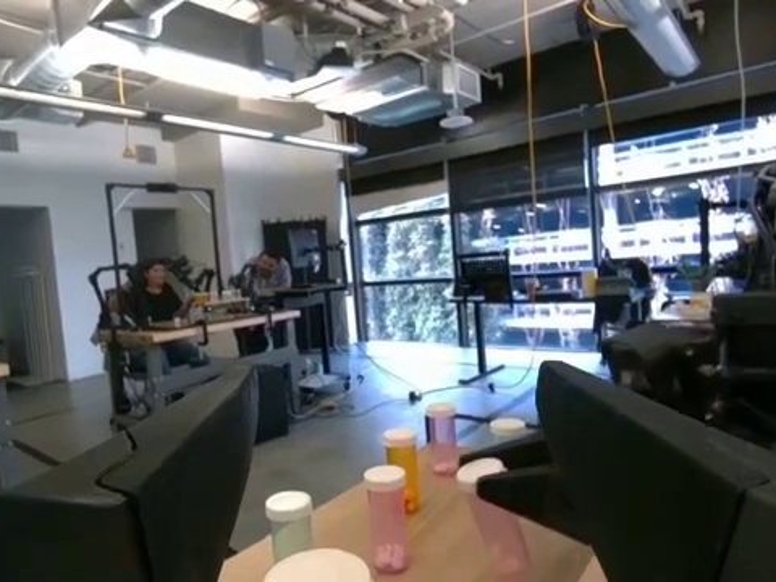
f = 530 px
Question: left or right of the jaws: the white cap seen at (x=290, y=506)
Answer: left

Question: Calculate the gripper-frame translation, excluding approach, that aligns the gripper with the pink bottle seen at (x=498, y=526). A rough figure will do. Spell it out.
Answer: right by eight centimetres, down by eighteen centimetres

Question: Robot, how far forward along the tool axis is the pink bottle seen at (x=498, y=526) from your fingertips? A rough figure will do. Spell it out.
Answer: fifteen centimetres

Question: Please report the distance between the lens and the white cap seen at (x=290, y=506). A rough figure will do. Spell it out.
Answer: thirty centimetres

